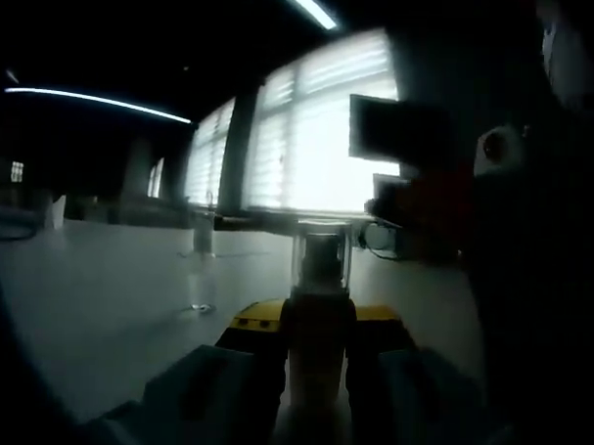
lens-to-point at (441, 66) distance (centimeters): 87
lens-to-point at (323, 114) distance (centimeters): 168
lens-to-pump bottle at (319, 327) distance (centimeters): 9
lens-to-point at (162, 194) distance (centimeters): 429
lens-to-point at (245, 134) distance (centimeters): 249
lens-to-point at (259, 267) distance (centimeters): 48
